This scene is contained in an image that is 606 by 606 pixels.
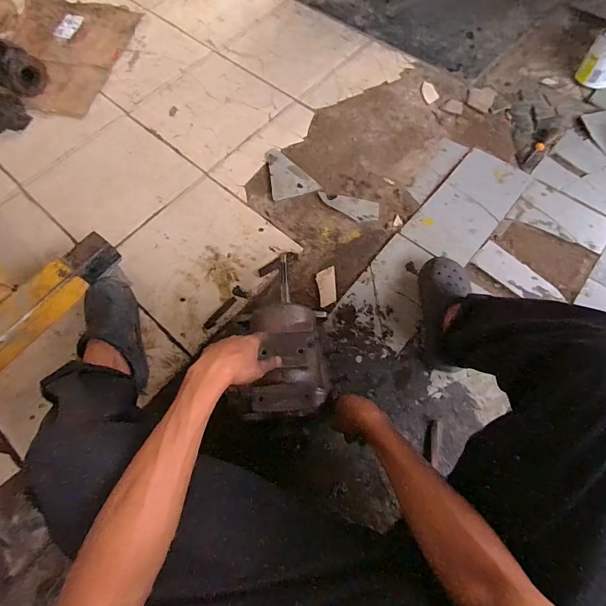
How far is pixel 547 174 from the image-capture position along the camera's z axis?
3.446ft

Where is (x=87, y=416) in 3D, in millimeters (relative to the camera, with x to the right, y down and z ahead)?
(-329, 173, 562)

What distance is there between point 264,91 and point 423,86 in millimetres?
520

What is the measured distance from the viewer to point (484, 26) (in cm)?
132.2

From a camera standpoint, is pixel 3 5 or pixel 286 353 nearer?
pixel 286 353

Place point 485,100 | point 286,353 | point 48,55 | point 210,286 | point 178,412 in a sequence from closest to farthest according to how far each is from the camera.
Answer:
point 178,412, point 286,353, point 210,286, point 485,100, point 48,55

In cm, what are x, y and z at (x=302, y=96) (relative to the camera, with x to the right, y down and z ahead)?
(-0.1, -68.4, 121.8)

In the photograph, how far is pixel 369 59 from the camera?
1268 millimetres

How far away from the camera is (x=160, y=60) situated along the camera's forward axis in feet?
4.324

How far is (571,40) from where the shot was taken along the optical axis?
4.215 ft

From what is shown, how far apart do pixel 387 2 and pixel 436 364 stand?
55.68 inches

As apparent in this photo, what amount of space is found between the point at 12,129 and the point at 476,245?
145.0 cm

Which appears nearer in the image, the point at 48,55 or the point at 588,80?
the point at 588,80

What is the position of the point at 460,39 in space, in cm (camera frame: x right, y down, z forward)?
(56.0, -93.8, 131.1)

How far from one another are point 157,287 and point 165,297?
34mm

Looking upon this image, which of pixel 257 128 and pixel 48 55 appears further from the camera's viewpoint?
pixel 48 55

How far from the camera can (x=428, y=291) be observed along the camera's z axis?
0.881m

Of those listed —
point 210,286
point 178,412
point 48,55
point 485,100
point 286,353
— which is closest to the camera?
point 178,412

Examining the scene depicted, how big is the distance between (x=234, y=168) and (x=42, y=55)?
0.889 m

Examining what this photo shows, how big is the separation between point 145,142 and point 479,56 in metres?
1.160

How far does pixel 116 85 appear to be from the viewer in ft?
4.146

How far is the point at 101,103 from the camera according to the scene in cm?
124.7

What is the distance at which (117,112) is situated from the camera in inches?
48.17
